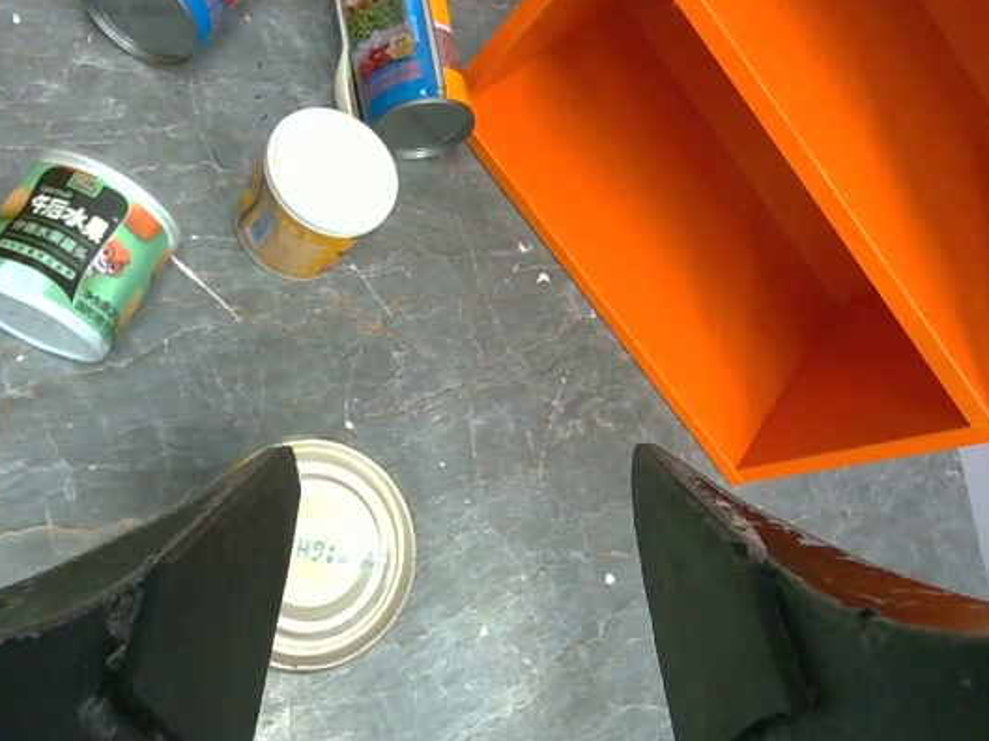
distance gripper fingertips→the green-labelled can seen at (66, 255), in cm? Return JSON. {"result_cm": 22.4}
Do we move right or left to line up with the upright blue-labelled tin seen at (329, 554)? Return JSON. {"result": "left"}
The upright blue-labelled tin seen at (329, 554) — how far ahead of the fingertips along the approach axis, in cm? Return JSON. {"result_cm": 3.8}
